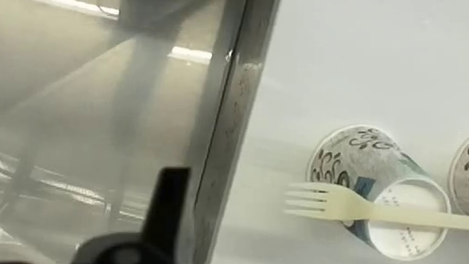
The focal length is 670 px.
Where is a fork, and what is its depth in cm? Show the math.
Location: (322, 201)
Endpoints: (286, 197), (466, 215)
Apparent span = √((466 - 286)² + (215 - 197)²) = 181 px
True span ≈ 12.7 cm
Distance = focal length · true span / apparent span = 670 · 12.7 / 181 = 47.0 cm
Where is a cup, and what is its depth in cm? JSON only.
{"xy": [362, 161], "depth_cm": 49.3}
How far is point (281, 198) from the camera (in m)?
0.56
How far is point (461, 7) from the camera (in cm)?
55.1
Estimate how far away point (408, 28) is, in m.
0.55
